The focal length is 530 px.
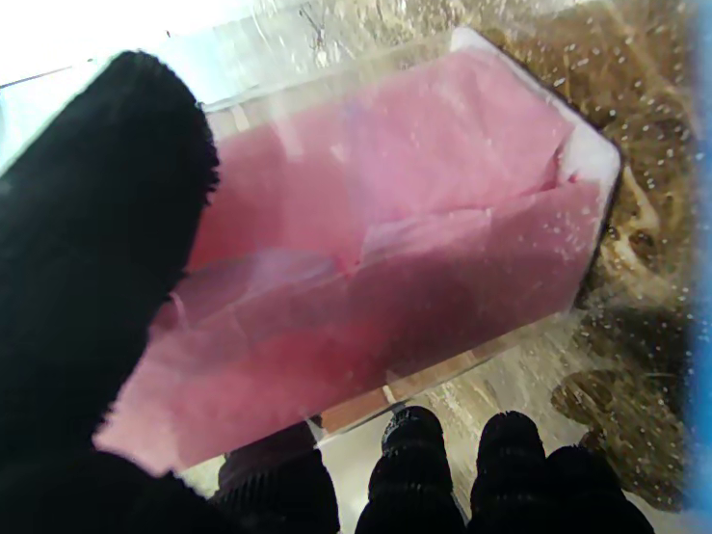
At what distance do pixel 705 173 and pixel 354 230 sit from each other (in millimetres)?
57

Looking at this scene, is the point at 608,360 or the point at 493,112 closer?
the point at 493,112

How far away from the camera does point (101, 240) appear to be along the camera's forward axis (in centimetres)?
5.9

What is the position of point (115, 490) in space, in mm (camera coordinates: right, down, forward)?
(-24, 22, 54)

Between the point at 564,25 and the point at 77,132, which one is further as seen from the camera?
the point at 564,25

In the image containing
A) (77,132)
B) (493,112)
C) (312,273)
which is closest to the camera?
(77,132)

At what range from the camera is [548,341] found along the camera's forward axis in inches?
6.03

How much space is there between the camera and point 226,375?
0.293 ft

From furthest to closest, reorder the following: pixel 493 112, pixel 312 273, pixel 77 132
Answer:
pixel 493 112, pixel 312 273, pixel 77 132

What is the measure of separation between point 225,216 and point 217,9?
447 mm

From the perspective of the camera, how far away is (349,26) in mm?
195

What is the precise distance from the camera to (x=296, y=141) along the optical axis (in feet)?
0.332

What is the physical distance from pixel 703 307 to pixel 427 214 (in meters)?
0.053

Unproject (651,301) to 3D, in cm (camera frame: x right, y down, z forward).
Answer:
(6.1, 0.7, 10.5)

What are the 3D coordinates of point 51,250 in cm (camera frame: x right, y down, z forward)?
(-3.2, -0.2, 5.6)

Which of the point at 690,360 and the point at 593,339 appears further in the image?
the point at 593,339

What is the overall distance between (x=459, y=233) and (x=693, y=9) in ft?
0.156

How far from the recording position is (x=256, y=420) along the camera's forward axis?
0.100 metres

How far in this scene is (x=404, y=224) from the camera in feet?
0.297

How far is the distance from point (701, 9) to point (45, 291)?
90 millimetres

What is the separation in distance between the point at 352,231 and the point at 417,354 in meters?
0.033

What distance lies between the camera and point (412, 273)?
3.62 inches

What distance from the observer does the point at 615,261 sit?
0.364 feet
